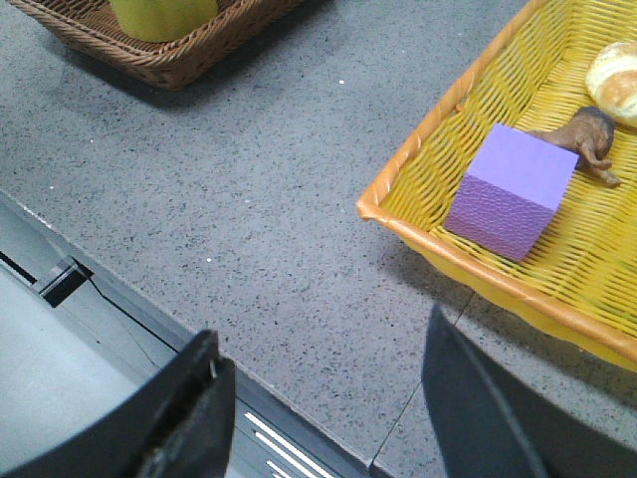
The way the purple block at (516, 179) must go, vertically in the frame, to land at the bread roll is up.
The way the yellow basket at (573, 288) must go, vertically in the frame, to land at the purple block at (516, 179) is up.
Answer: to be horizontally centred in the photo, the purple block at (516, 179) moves left.
